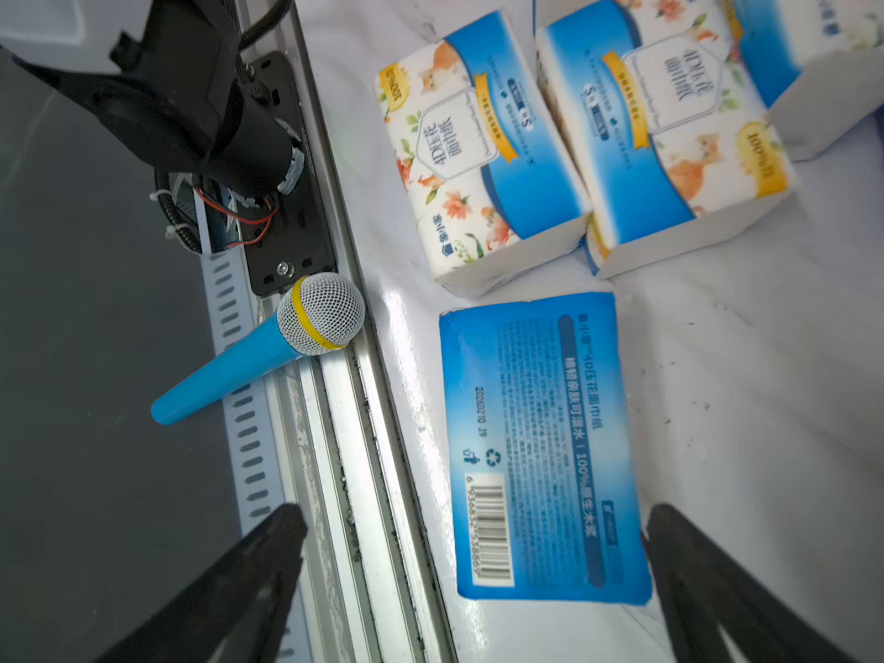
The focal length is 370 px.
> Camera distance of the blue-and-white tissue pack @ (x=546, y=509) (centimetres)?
16.8
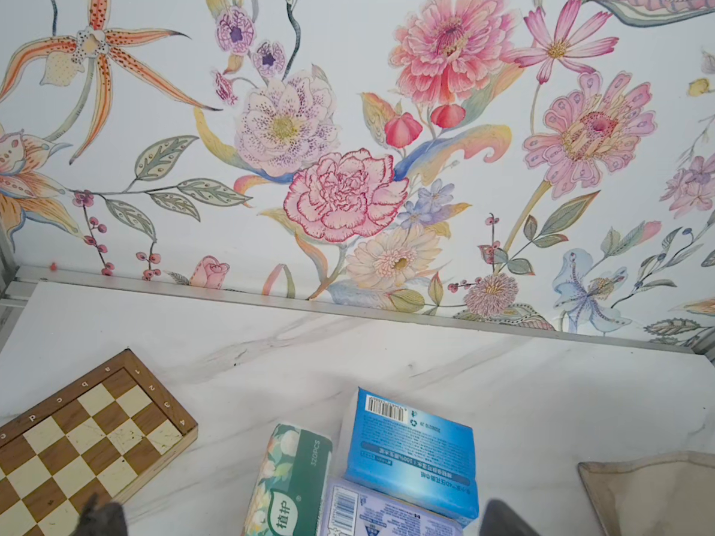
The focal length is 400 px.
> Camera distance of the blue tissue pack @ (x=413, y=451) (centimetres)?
40.0
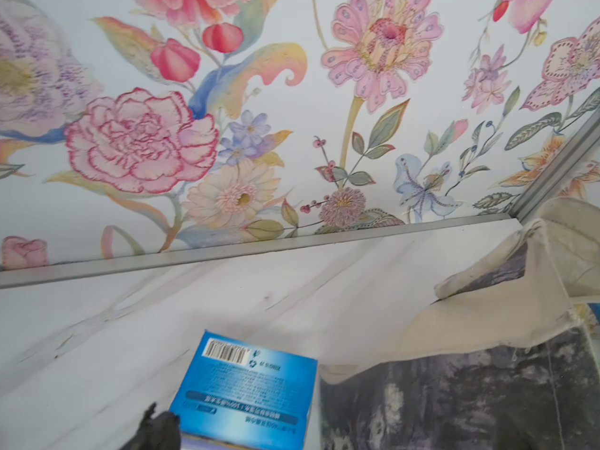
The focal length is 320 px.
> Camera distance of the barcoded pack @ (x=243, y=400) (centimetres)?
31.7
